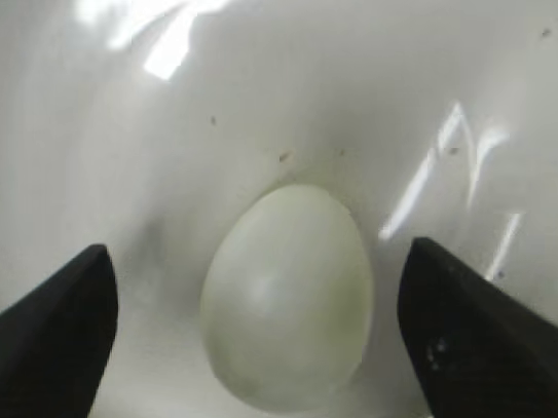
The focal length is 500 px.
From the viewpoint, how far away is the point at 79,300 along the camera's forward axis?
97 mm

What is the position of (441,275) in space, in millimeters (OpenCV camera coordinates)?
(32, 13, 103)

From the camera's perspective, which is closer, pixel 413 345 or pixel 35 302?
pixel 35 302

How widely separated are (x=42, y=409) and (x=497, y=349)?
0.073 m

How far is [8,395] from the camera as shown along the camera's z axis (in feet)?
0.231

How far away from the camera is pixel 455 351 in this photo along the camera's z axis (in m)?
0.098

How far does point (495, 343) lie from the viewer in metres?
0.083

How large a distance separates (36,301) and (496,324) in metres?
0.079

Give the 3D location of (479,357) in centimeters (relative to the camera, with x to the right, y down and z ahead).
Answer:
(3.4, 2.5, 8.9)

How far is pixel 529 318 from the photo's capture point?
0.089 m

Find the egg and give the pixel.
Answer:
(287,296)

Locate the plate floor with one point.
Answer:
(141, 104)

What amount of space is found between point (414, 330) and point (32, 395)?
0.255ft

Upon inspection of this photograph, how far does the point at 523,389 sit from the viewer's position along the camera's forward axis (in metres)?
0.076

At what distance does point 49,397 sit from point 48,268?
0.058m

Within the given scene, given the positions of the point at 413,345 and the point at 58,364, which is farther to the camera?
the point at 413,345

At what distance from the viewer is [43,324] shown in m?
0.083

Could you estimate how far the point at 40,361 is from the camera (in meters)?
0.081
